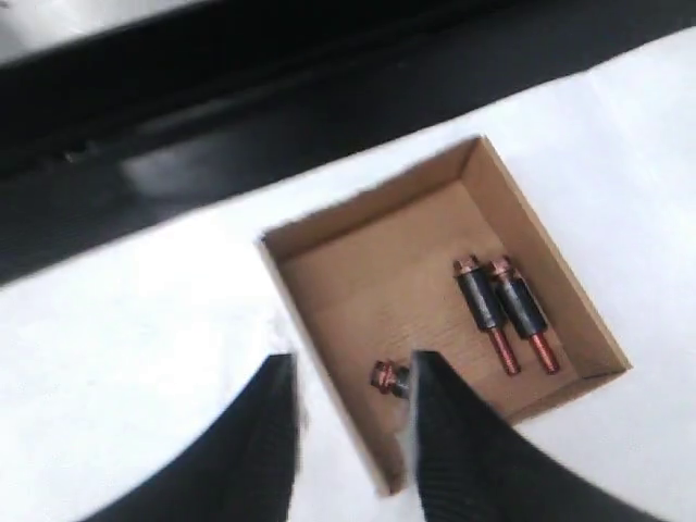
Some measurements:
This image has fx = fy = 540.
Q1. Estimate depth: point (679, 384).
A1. 33.1 centimeters or so.

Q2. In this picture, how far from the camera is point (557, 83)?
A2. Somewhere near 38.4 centimeters.

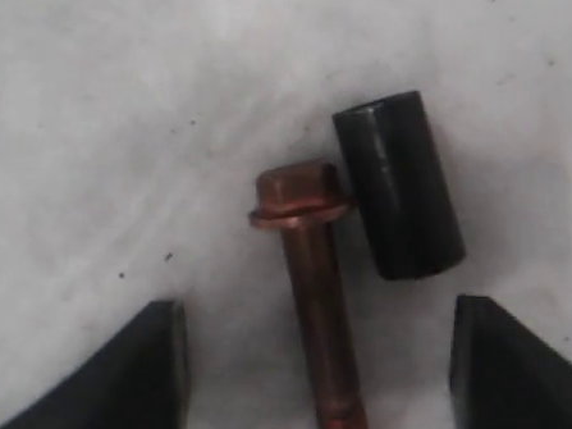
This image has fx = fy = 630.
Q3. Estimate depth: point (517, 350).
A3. 9.3 centimeters or so.

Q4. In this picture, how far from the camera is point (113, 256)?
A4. Somewhere near 12.3 centimeters.

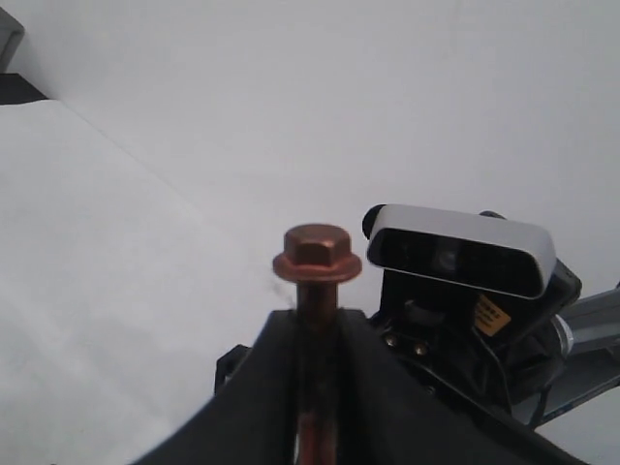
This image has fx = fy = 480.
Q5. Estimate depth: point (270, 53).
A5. 65.1 centimeters or so.

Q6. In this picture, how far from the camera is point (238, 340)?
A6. Somewhere near 60.4 centimeters.

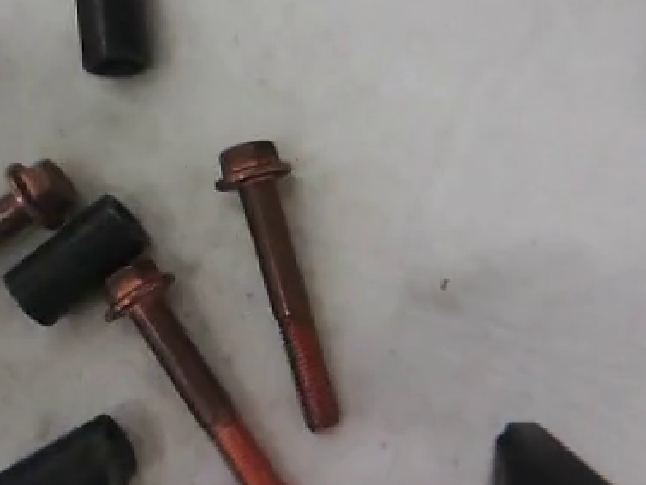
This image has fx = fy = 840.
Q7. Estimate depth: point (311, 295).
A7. 19.3 centimeters or so.

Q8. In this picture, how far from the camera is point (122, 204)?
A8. Somewhere near 18.7 centimeters.

